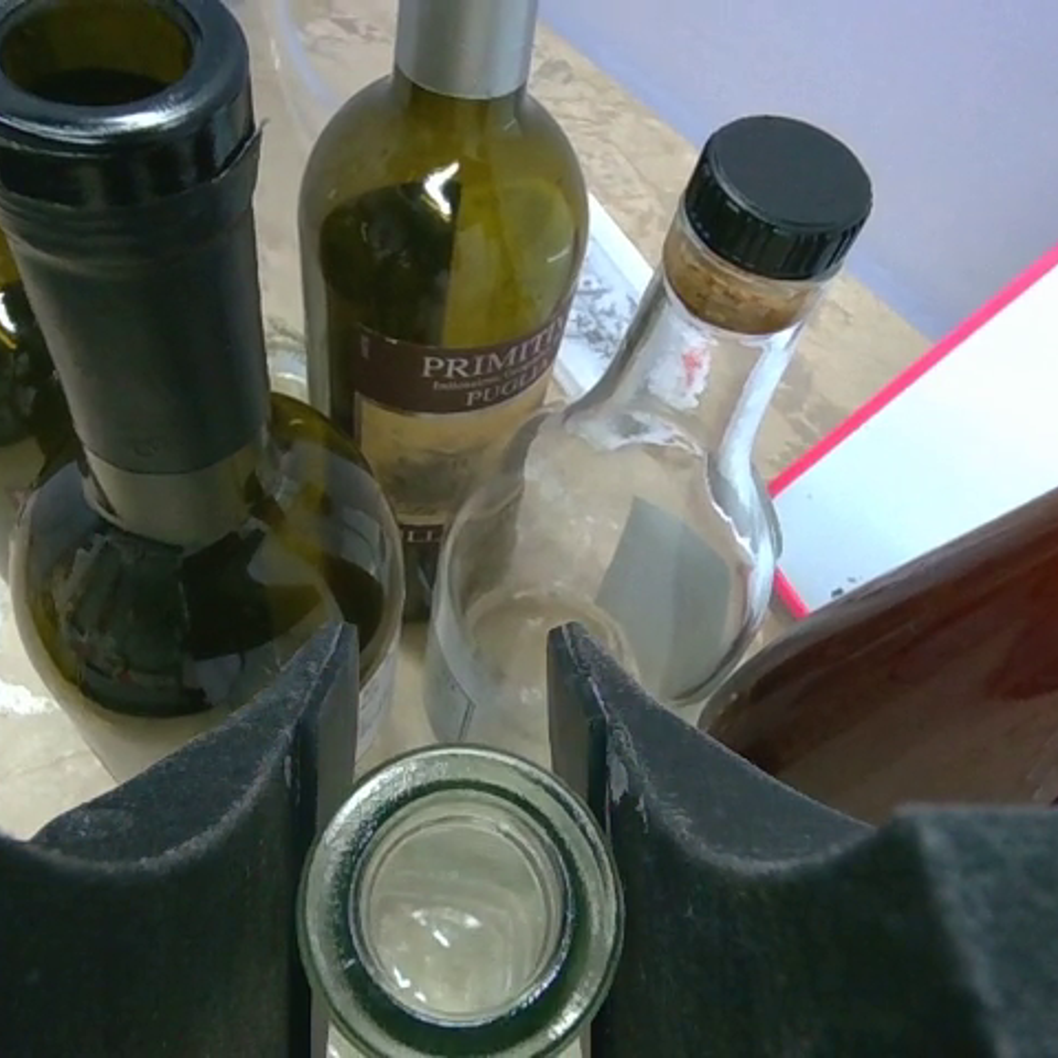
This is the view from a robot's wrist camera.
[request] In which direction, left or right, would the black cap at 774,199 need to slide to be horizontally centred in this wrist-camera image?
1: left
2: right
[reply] 1
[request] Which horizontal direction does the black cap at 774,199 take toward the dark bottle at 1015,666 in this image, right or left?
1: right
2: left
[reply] 1
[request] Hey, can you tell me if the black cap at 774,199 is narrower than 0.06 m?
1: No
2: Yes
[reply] 2
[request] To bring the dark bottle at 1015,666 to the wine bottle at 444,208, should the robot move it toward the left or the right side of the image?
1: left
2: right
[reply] 1
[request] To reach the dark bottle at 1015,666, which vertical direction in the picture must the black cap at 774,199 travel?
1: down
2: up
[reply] 1
